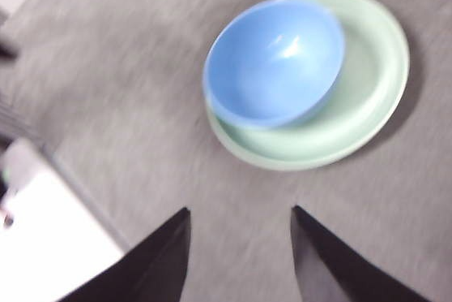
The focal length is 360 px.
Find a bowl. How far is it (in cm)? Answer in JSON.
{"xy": [275, 61], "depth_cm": 39.7}
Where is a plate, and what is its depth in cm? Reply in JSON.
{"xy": [366, 95], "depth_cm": 34.8}
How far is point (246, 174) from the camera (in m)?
0.369
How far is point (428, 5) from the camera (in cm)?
36.4
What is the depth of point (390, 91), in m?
0.329
